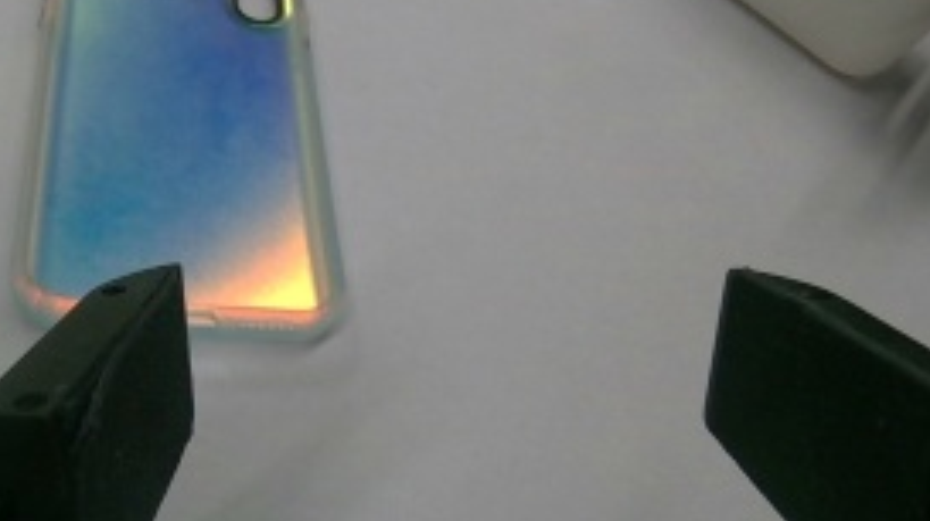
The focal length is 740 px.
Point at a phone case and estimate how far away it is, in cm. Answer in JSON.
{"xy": [175, 175], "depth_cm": 19.0}
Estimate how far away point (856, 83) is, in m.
0.328
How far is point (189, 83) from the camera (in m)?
0.209
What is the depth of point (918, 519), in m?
0.071
